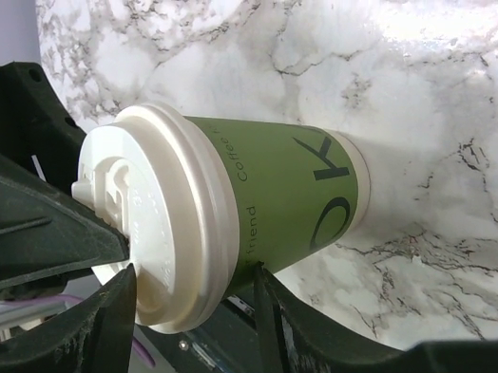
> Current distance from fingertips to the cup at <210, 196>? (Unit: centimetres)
4.3 centimeters
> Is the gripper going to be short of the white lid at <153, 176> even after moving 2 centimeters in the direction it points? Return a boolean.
false
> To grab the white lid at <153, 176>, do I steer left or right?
left
